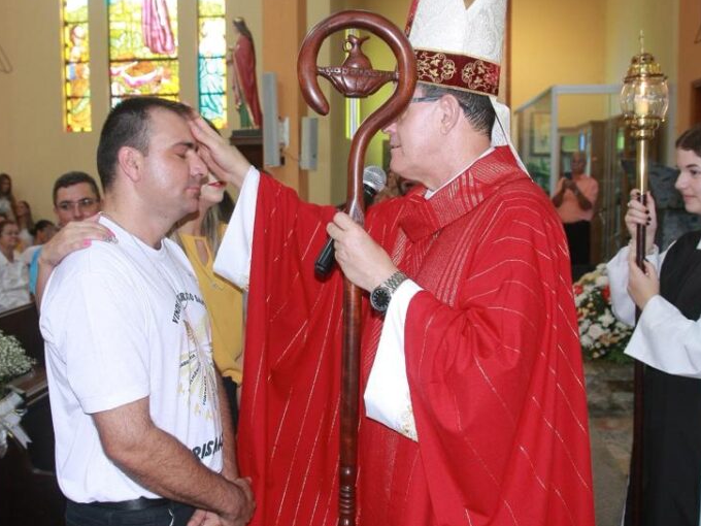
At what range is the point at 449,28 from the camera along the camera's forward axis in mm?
1720

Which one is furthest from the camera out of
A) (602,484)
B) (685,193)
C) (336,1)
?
(336,1)

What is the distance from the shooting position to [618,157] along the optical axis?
8.71 m

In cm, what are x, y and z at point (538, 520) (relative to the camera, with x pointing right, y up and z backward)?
(36, -49, -149)

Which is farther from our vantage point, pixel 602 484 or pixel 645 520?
pixel 602 484

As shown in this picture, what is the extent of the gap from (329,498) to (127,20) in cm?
1090

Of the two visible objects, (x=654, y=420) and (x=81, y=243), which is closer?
(x=81, y=243)

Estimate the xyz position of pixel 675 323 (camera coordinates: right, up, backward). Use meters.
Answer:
(0.93, -0.17, -2.28)

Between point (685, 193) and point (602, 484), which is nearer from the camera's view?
point (685, 193)

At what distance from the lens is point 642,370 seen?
2497mm

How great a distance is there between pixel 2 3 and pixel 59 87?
1459 mm

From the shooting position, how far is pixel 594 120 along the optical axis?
921 cm

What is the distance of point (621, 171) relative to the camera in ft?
27.7

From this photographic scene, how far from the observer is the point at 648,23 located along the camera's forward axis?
10.0 meters

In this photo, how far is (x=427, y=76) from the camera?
67.0 inches

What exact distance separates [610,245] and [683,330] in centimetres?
678

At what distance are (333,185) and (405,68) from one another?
923 cm

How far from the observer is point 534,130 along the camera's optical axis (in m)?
10.1

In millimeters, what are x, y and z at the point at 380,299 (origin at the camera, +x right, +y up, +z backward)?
(60, -72, -1540)

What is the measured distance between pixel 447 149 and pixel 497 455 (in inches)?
26.3

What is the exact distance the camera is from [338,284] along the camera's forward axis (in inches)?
80.5

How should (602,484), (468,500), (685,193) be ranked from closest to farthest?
1. (468,500)
2. (685,193)
3. (602,484)

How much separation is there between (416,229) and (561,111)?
7916 millimetres
